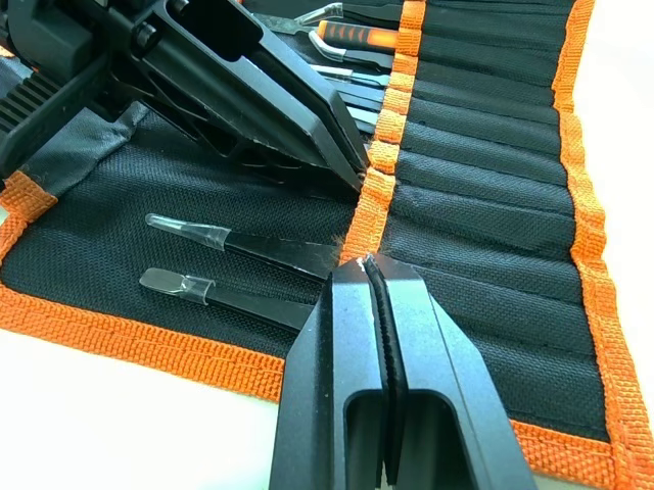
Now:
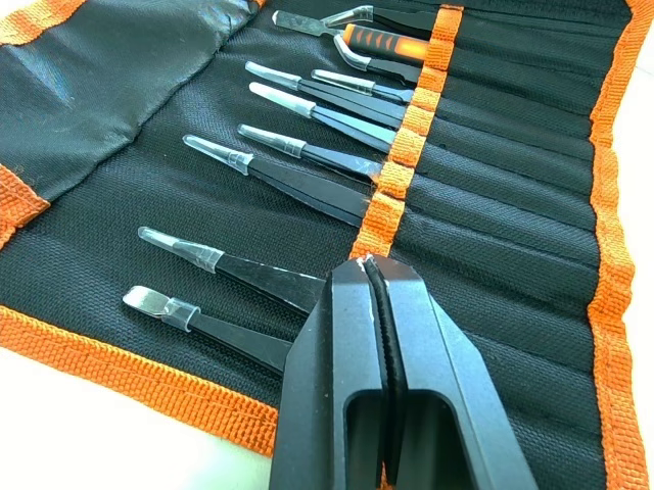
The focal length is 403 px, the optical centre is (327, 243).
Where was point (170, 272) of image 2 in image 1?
[181, 252]
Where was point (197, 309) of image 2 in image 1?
[212, 283]
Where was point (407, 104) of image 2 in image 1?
[385, 88]
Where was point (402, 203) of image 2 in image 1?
[392, 177]
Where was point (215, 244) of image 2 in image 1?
[220, 223]
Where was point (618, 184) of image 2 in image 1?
[583, 143]
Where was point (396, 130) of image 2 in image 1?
[378, 112]
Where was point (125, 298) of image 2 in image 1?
[141, 280]
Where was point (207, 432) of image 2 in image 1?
[236, 391]
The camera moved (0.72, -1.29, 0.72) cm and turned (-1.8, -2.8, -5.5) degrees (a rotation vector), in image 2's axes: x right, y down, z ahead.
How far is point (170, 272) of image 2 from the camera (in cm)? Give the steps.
Match in image 1: (181, 252)
Lens distortion: small
Without the rotation = (181, 252) rotated by (1.8, 2.8, 5.5) degrees = (203, 226)
Parallax in y = 226 - 272 = -46 px
Pixels from centre = 226 - 243 = -17 px
Depth = (focal length * move down - pixels from centre * move ahead) / parallax = (403 * (-1.29) - (-17) * 0.72) / (-46) = (-519.87 - (-12.24)) / (-46) = -507.63 / (-46) = 11.0 cm
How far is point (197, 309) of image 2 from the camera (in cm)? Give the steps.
Match in image 1: (212, 283)
Lens distortion: small
Without the rotation = (212, 283) rotated by (1.8, 2.8, 5.5) degrees = (231, 260)
Parallax in y = 260 - 309 = -49 px
Pixels from centre = 260 - 243 = 17 px
Depth = (focal length * move down - pixels from centre * move ahead) / parallax = (403 * (-1.29) - 17 * 0.72) / (-49) = (-519.87 - 12.24) / (-49) = -532.11 / (-49) = 10.9 cm
